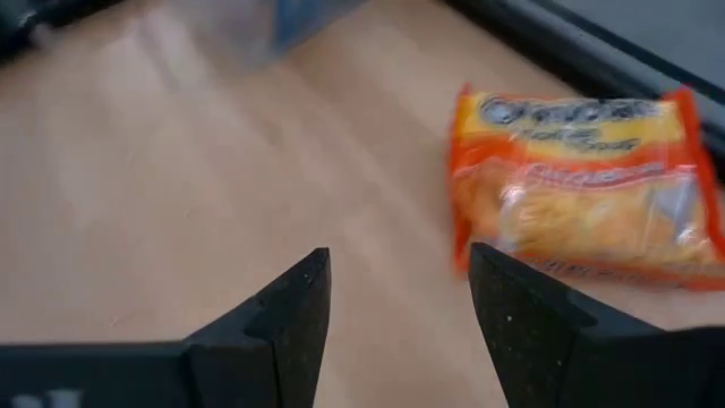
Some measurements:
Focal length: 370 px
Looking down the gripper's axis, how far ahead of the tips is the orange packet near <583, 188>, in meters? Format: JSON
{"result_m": 0.08}
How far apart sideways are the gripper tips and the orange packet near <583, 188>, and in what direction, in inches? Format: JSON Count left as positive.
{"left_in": -4}
